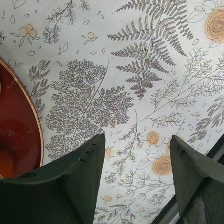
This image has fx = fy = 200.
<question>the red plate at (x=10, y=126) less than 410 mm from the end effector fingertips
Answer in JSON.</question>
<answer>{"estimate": true}</answer>
